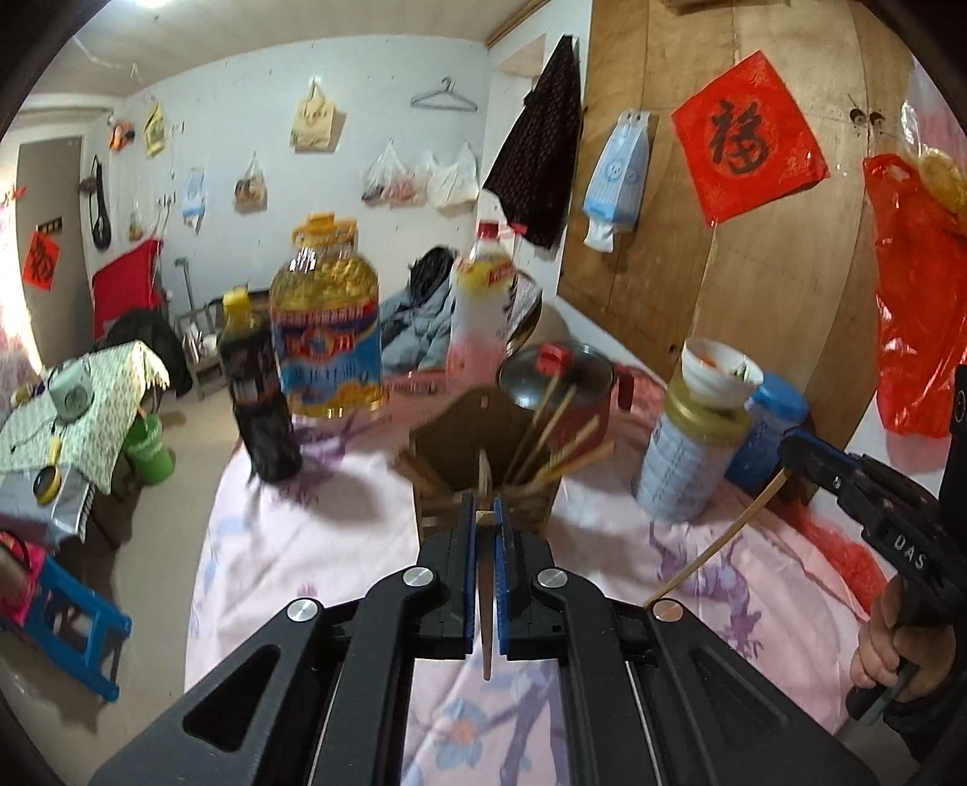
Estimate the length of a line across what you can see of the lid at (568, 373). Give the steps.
True span ~ 16.7 cm
Opposite edges: (497, 377), (613, 372)
Span in pixels = sqrt((613 - 497)**2 + (377 - 372)**2) = 116 px
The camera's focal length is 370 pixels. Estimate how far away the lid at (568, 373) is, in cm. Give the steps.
Depth = focal length * true span / span in pixels = 370 * 16.7 / 116 = 53.3 cm
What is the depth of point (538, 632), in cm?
6.9
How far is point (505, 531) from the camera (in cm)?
10.7
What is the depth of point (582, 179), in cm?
103.3
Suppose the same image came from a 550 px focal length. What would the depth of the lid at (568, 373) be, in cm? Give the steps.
Depth = focal length * true span / span in pixels = 550 * 16.7 / 116 = 79.2 cm
